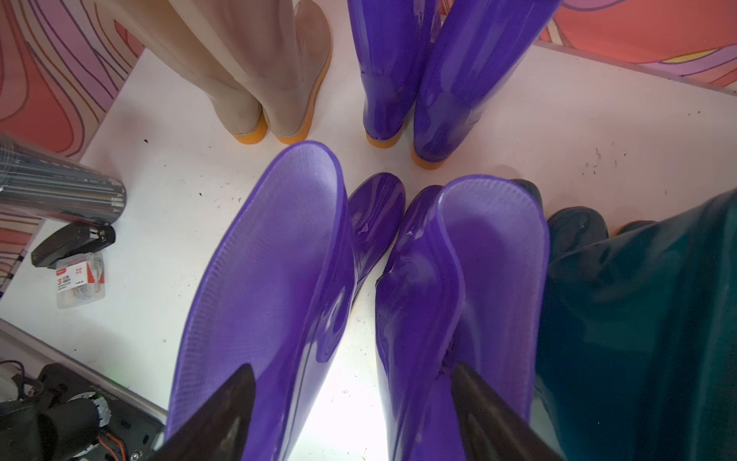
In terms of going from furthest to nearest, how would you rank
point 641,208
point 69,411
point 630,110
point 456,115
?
1. point 630,110
2. point 641,208
3. point 69,411
4. point 456,115

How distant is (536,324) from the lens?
11.6 centimetres

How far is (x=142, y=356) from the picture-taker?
37.7 cm

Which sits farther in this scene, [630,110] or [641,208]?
[630,110]

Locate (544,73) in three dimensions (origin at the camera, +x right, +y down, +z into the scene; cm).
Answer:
(31.5, -24.4, 42.9)

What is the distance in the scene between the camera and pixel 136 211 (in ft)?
1.395

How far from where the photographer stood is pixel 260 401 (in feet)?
0.364

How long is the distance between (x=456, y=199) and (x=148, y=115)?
0.563 m

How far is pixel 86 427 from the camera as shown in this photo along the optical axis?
33.1cm

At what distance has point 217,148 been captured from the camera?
43.9cm

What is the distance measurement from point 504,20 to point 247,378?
0.809 ft

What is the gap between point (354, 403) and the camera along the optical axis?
13.64 inches

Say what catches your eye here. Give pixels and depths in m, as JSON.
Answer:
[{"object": "stapler", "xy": [76, 243], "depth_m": 0.381}, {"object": "small packet", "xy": [80, 279], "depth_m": 0.380}]

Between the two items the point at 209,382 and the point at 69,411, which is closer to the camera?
the point at 209,382

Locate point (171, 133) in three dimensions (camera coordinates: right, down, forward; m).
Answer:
(-0.322, -0.158, 0.450)

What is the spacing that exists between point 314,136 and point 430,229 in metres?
0.354

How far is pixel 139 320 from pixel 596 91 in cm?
79.0

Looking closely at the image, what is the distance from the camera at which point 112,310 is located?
1.293 ft
